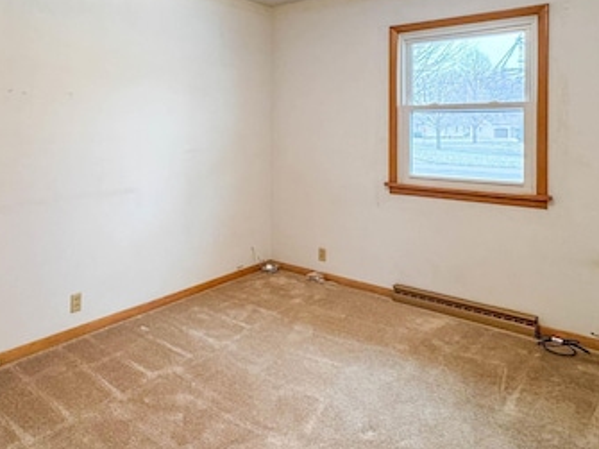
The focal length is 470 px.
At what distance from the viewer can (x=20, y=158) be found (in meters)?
2.51

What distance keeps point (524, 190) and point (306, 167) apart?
1.72 meters

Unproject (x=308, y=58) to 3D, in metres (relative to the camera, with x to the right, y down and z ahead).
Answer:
(0.07, -1.52, 4.10)

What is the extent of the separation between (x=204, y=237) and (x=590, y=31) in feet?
9.96

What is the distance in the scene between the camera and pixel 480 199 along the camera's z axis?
3543 millimetres

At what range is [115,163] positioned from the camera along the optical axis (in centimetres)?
308

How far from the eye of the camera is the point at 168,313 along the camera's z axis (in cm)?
346

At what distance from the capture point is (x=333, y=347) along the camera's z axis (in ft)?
10.2

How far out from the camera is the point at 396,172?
3.87 meters

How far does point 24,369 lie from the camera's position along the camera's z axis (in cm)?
260

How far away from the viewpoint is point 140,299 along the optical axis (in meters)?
3.42

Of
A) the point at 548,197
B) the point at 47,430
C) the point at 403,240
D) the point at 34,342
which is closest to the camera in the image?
the point at 47,430

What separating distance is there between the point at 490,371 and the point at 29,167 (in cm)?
288

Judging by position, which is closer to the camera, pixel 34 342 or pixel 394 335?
pixel 34 342

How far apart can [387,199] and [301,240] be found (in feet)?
3.06

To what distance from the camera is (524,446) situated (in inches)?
91.3

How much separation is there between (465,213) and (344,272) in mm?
1144

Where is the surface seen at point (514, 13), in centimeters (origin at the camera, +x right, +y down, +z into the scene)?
(142, -143, 318)

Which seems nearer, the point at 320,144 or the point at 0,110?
the point at 0,110

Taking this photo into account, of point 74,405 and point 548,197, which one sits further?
point 548,197

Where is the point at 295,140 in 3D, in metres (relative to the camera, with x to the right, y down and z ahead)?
(-0.06, -0.80, 4.32)

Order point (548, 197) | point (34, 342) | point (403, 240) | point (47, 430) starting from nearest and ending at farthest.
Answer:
point (47, 430) < point (34, 342) < point (548, 197) < point (403, 240)

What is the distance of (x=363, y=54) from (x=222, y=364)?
260cm
